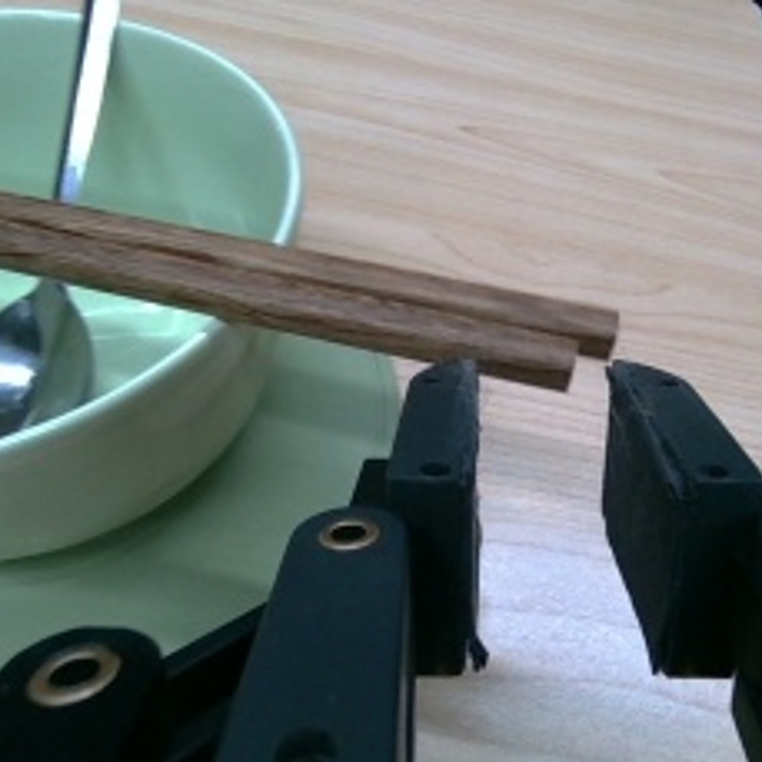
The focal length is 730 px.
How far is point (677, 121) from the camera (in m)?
0.29
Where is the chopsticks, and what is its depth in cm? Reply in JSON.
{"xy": [194, 277], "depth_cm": 9.4}
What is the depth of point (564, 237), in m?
0.24
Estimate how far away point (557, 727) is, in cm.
14.6
